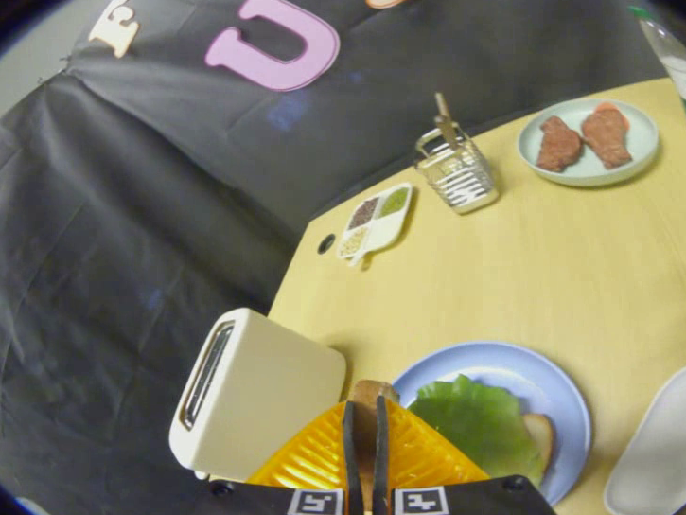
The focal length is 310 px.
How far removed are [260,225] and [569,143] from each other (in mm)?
862

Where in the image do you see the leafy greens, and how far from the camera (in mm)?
(480,419), 178 mm

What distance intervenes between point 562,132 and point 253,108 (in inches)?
26.46

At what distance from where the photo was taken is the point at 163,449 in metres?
0.559

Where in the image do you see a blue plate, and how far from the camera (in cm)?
(526,373), 19.5 cm

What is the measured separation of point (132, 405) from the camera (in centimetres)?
56.9

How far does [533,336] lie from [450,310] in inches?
4.01

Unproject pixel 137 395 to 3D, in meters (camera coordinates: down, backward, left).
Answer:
(0.379, -0.589, 0.539)

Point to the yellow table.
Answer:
(606, 263)

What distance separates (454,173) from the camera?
35.9 cm

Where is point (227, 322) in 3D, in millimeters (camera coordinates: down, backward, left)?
(79, -320, 129)

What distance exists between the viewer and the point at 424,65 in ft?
1.591

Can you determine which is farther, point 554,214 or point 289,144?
point 289,144

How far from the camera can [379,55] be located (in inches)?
19.31

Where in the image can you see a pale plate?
[641, 136]

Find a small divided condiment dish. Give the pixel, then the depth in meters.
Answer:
(377,221), 0.523 meters

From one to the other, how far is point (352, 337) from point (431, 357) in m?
0.165

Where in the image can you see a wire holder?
[458, 170]

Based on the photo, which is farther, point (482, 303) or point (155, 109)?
point (155, 109)

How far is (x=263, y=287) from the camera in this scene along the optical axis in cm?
90.4

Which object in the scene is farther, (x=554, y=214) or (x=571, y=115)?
(x=571, y=115)

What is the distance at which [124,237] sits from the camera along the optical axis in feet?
2.342

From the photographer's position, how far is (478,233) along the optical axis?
35.4 cm
